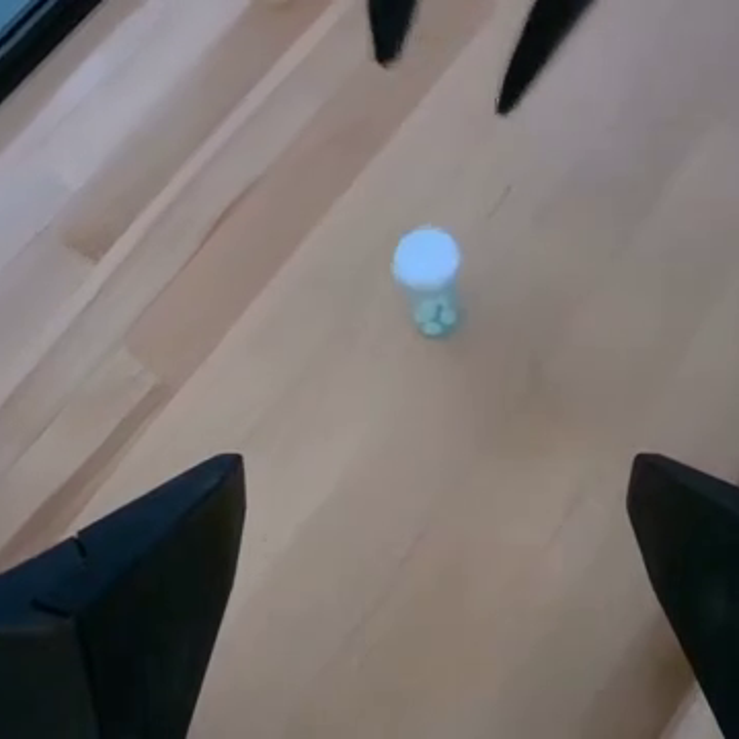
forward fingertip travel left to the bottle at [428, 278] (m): 0.171
